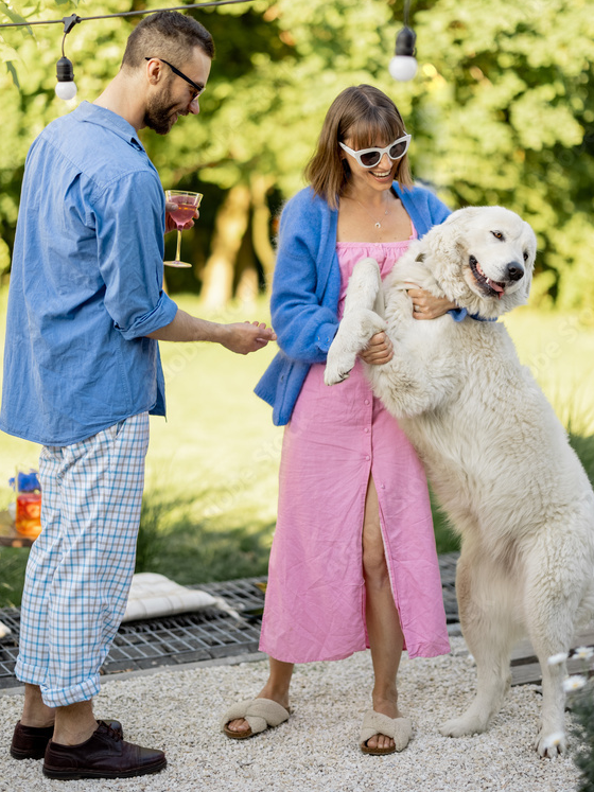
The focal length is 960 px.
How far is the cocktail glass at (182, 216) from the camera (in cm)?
323.0
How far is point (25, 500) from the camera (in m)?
4.141
